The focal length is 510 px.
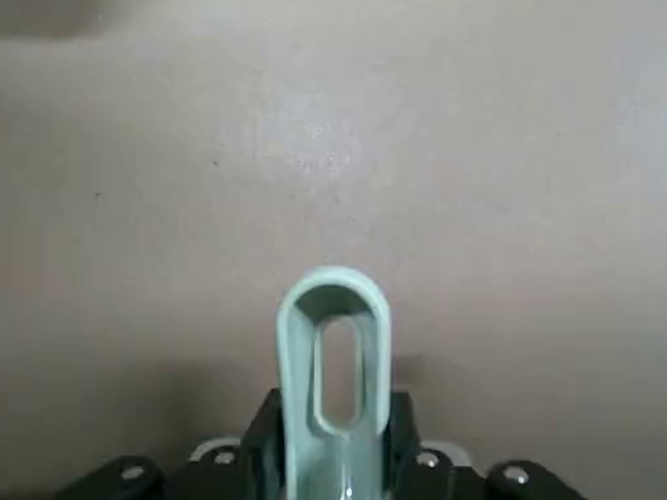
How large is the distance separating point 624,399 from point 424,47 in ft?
0.590

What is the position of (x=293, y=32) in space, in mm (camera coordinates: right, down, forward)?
(-19, -103, 243)

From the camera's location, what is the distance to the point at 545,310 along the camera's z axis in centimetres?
21.6

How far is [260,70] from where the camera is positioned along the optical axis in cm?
24.3

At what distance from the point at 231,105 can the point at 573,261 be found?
0.561 feet

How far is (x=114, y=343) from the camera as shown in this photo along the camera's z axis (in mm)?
238

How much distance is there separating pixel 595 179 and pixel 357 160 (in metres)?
0.107

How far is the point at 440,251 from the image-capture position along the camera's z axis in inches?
8.81

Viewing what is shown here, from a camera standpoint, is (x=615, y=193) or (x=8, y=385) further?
(x=8, y=385)

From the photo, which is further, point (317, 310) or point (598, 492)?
point (598, 492)

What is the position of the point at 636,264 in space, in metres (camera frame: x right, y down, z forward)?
(0.132, 0.006, 0.213)

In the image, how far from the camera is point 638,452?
20.5 centimetres

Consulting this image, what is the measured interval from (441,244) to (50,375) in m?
0.188

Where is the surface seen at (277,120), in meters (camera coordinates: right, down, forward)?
(-0.026, -0.060, 0.239)

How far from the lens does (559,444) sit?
0.210 m

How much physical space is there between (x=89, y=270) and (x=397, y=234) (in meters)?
0.143

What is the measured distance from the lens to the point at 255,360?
0.229m

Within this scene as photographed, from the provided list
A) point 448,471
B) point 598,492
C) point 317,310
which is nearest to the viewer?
point 448,471

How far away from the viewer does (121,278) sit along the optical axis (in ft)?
0.789

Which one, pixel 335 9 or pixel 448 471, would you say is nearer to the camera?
pixel 448 471

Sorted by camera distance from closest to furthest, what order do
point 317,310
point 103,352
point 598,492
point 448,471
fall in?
point 448,471 < point 317,310 < point 598,492 < point 103,352

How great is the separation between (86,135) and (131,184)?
0.034 metres

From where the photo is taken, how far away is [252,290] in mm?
232
